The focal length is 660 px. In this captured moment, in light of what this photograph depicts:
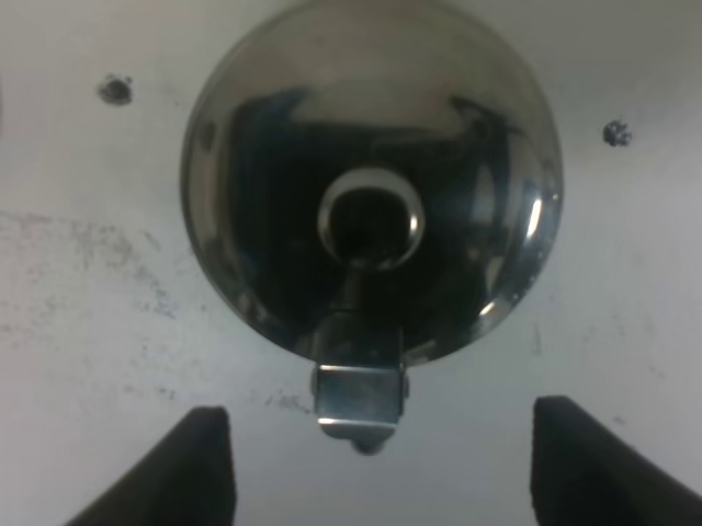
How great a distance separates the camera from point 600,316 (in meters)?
0.228

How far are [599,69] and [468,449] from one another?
0.137 metres

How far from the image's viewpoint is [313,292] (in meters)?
0.127

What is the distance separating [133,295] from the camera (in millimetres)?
230

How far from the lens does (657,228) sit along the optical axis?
21.9 centimetres

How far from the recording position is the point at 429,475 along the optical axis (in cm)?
24.5

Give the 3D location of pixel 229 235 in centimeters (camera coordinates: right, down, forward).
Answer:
(-2.3, -0.6, 12.7)

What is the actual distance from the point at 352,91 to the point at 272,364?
0.139 metres

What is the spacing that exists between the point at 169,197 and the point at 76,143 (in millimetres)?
34

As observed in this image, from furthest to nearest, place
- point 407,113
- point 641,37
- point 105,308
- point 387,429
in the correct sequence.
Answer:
point 105,308 → point 641,37 → point 387,429 → point 407,113

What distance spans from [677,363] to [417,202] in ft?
0.527

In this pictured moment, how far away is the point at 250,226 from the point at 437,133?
1.51 inches

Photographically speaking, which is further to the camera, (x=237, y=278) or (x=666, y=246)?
(x=666, y=246)

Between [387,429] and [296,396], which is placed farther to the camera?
[296,396]

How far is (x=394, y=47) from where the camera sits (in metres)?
0.117

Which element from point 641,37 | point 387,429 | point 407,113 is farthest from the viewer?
point 641,37

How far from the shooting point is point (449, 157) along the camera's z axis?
0.387 ft

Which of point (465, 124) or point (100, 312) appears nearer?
point (465, 124)

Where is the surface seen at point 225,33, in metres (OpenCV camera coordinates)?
(-0.039, -0.072, 0.207)

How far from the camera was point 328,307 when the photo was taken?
12.8 centimetres

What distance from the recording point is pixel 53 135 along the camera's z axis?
0.711 ft

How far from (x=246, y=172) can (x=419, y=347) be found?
49 millimetres

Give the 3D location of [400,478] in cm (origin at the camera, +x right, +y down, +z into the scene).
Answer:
(1.9, 7.9, 24.6)
